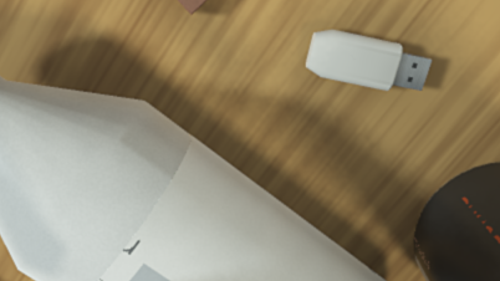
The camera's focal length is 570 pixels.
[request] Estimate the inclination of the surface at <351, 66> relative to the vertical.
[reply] 90°
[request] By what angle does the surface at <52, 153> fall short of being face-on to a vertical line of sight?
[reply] 41°
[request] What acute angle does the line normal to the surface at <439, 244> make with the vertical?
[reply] 90°
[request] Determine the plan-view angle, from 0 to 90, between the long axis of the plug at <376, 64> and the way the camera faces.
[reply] 76°
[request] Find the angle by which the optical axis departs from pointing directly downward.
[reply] 19°
